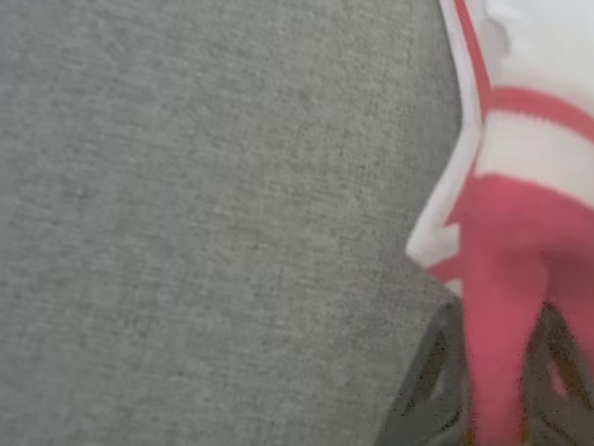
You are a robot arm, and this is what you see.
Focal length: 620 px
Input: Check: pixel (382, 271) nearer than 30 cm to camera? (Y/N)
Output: Y
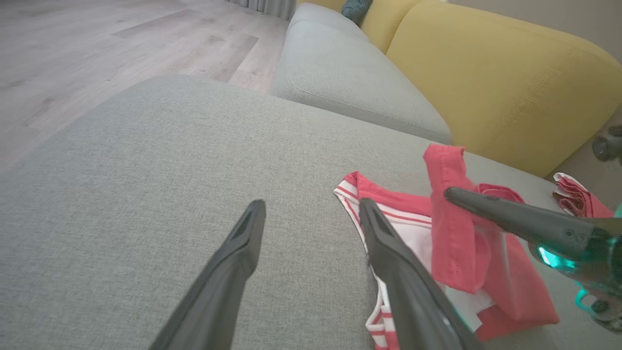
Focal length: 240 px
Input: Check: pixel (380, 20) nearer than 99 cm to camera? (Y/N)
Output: N
